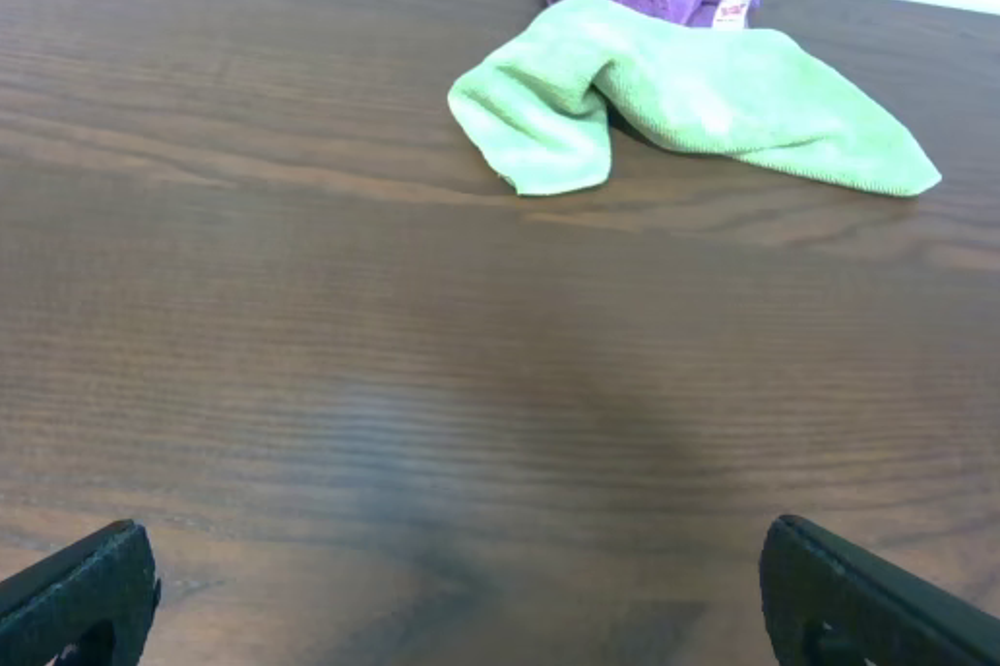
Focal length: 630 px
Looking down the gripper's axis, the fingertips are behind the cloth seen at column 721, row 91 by 31.2 centimetres.
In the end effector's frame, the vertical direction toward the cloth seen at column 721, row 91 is up.
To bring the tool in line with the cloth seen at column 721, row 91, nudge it right.
